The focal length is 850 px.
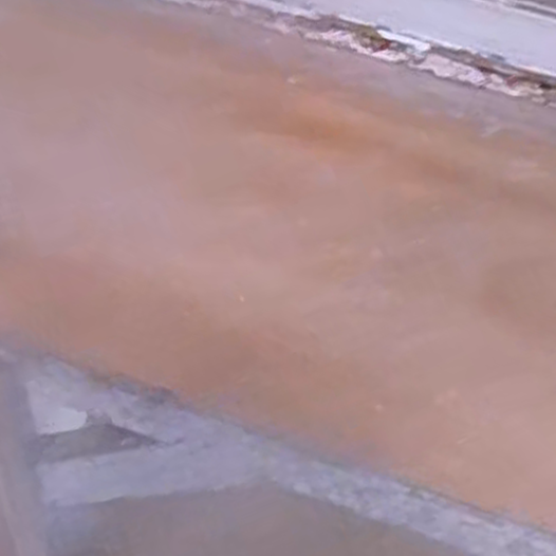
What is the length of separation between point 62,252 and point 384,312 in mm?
275

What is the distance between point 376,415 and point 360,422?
1.4 centimetres

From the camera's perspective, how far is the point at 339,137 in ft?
2.725

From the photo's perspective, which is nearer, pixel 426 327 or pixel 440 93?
pixel 426 327

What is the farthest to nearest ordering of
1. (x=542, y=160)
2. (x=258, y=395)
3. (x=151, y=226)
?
(x=542, y=160) > (x=151, y=226) > (x=258, y=395)

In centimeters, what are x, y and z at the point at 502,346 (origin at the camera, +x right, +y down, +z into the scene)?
(18.4, 5.5, 71.5)

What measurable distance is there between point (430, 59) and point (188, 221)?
13.24 inches

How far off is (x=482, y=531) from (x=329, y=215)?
11.32 inches

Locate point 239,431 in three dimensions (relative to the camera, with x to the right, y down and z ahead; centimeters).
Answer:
(-3.0, 11.7, 66.4)

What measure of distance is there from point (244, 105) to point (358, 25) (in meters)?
0.158

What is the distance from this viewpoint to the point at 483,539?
0.683 meters

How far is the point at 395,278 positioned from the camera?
74.2 cm

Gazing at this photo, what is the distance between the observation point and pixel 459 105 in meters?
0.885

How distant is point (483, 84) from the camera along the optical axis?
35.05 inches

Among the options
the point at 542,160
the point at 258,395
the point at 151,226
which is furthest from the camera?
the point at 542,160

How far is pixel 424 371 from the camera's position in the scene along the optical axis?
694 mm

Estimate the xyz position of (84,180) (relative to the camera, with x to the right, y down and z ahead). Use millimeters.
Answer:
(-175, -88, 753)

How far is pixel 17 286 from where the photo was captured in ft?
2.238

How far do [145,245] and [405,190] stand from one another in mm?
255

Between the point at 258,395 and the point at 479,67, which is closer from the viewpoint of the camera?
the point at 258,395

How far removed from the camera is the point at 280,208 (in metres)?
0.763

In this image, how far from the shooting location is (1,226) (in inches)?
28.07

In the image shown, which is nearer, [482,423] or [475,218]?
[482,423]
